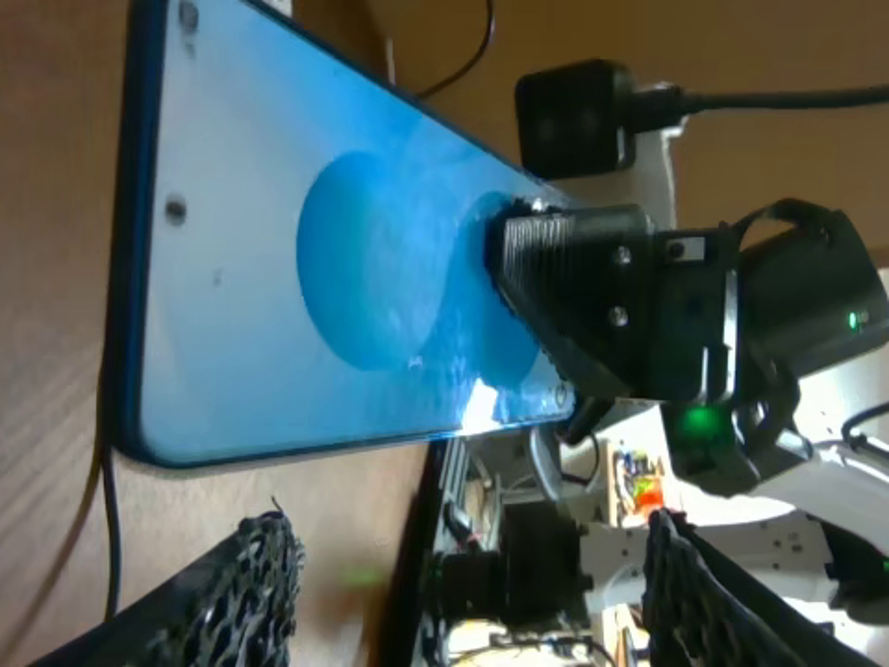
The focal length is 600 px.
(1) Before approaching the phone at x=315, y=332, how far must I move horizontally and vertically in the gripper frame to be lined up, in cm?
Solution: Left 2.9 centimetres / up 2.5 centimetres.
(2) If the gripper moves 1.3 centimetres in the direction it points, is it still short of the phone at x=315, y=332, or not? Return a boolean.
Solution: True
